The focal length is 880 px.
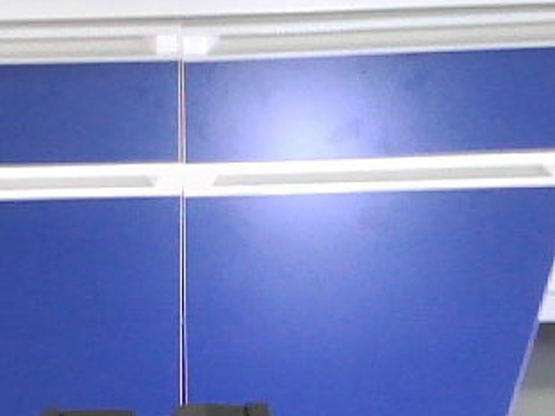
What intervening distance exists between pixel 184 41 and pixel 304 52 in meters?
0.104

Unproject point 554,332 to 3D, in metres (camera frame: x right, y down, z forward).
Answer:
(0.431, 0.199, 1.469)

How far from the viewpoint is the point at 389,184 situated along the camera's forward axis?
2.861 ft

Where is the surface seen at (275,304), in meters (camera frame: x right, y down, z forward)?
(-0.002, 0.102, 0.937)

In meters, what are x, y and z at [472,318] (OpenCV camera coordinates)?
(0.205, 0.119, 0.982)

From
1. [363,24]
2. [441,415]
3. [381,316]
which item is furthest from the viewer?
[441,415]

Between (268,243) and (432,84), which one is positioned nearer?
(432,84)

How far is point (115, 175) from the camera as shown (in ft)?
2.714

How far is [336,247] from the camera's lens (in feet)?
2.973

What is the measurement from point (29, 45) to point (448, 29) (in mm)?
358

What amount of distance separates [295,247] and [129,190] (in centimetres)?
18.0

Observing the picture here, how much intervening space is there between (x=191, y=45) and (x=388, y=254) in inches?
12.03

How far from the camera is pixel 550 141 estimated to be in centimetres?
86.9

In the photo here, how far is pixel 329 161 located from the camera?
2.785 feet

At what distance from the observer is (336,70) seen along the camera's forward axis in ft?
2.609

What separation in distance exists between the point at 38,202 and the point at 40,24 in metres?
0.183

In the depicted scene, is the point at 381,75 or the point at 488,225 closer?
the point at 381,75

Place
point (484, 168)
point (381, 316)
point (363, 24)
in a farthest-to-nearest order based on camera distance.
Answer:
point (381, 316) > point (484, 168) > point (363, 24)

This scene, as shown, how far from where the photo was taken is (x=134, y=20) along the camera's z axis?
0.741 metres

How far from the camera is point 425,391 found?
3.398ft

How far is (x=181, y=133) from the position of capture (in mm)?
811

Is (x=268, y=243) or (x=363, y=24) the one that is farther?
(x=268, y=243)

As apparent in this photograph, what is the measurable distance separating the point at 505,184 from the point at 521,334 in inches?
7.94
